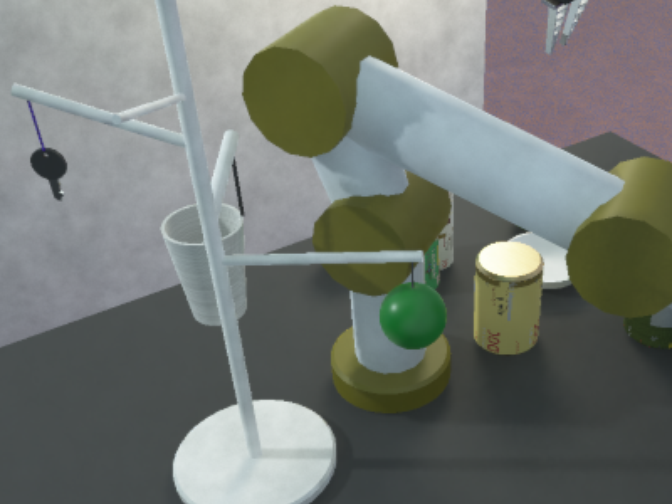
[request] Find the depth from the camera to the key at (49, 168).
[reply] around 69.5 centimeters
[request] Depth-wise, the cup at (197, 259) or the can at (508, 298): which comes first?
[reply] the cup
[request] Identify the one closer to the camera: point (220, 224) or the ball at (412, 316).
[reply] the ball at (412, 316)
